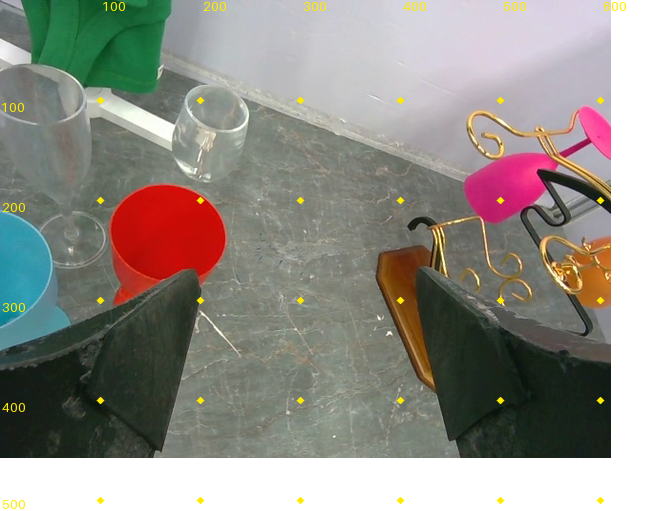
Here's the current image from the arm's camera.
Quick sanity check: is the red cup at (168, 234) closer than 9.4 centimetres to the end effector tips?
No

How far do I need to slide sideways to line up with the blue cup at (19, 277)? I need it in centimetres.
22.4 centimetres to the left

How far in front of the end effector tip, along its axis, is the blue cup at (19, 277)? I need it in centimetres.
About 7.5 centimetres

